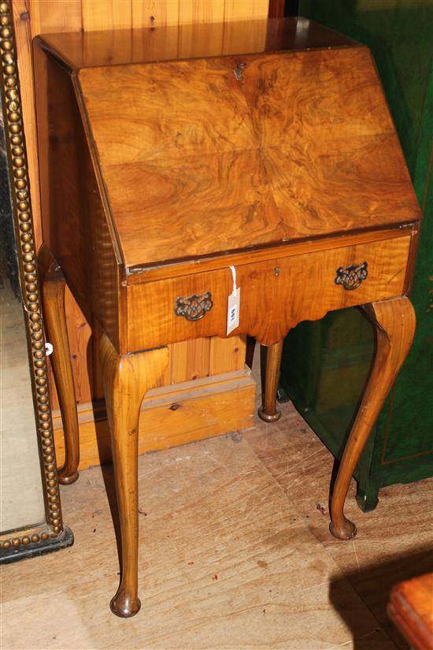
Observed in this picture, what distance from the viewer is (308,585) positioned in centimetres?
207

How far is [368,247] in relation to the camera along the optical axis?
1760mm

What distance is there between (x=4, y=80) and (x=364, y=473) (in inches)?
55.6

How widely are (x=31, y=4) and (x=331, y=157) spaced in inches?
29.9

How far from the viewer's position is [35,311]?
1.88 metres

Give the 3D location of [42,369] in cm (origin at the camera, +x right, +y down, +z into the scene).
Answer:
(-42, 11, 195)

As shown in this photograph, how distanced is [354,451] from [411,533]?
0.34 meters

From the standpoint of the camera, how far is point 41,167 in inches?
76.3

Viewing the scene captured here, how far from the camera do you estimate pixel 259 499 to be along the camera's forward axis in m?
2.34

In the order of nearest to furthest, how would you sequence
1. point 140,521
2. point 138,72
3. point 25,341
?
1. point 138,72
2. point 25,341
3. point 140,521

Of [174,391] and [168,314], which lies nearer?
[168,314]

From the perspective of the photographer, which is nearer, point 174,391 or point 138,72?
point 138,72

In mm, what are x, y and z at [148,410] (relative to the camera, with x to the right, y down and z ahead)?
(-204, 257, 2428)

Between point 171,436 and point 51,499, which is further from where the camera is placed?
point 171,436

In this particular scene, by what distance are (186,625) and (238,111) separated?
1.21m

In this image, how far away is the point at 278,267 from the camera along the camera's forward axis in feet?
5.56

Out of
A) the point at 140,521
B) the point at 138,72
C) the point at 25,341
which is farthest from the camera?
the point at 140,521

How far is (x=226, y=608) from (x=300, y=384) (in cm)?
85

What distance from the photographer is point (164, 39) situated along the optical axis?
6.09ft

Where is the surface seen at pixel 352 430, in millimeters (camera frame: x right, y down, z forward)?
(348, 271, 2080)

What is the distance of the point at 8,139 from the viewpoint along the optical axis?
5.50 ft

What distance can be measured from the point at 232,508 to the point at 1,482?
65cm

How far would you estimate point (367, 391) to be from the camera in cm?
200
